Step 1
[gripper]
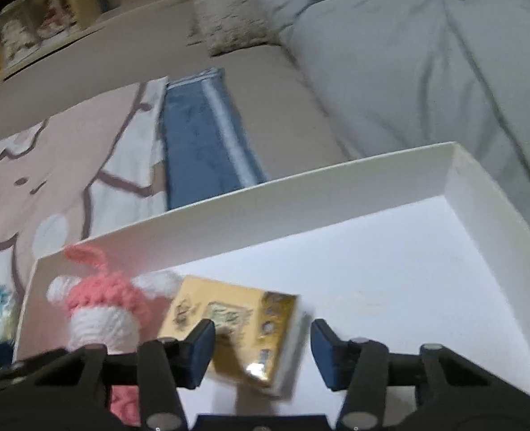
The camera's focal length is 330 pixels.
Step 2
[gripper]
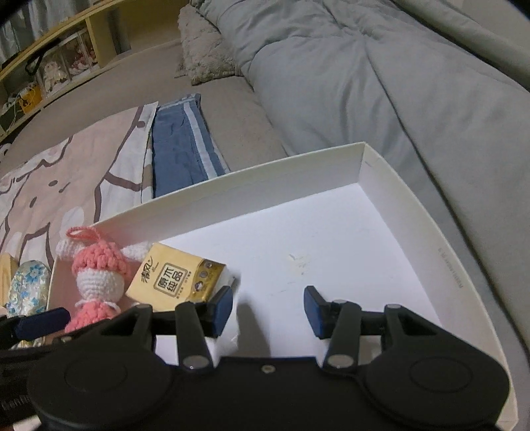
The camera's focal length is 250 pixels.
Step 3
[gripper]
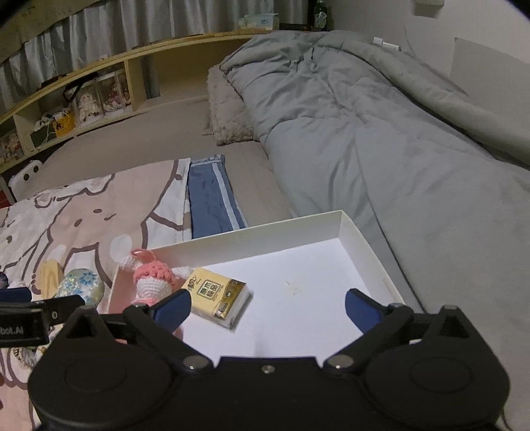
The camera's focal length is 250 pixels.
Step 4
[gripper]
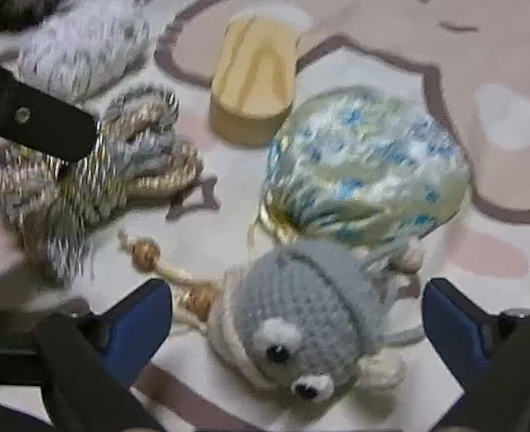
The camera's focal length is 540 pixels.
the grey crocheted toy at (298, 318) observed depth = 6.3 in.
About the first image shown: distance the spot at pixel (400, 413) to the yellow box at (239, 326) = 3.7 in.
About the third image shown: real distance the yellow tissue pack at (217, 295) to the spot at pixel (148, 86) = 49.1 in.
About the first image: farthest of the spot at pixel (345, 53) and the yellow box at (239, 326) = The spot at pixel (345, 53).
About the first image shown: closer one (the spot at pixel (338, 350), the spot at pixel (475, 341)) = The spot at pixel (338, 350).
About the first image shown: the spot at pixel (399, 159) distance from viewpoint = 8.1 in.
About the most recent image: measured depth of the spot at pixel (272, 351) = 6.2 in.
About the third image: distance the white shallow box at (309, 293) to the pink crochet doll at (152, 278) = 7.4 in.
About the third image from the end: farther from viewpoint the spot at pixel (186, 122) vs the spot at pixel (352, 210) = The spot at pixel (186, 122).
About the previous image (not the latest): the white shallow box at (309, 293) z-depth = 11.5 in.
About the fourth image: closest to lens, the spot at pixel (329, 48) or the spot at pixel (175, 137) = The spot at pixel (175, 137).
